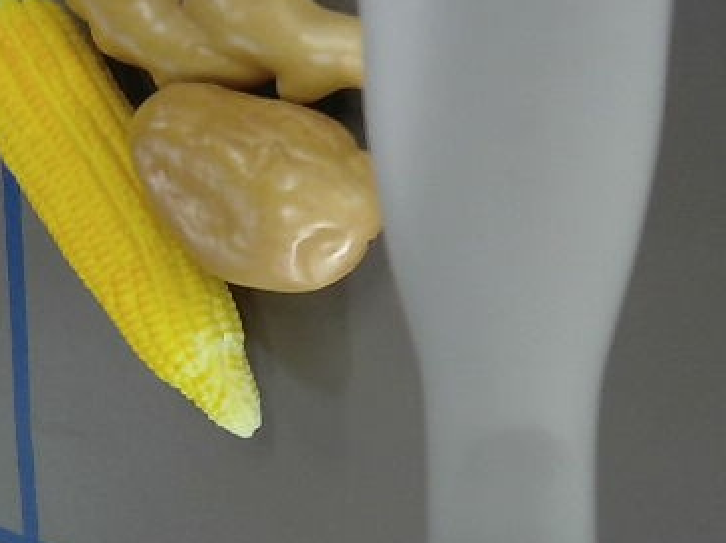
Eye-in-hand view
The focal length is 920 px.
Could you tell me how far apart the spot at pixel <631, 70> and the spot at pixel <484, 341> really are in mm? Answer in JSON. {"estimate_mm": 49}
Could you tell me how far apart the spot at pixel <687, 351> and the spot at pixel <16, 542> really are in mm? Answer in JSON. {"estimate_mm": 347}
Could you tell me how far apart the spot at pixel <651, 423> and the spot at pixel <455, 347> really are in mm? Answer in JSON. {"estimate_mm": 178}
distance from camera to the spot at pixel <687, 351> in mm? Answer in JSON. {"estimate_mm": 286}
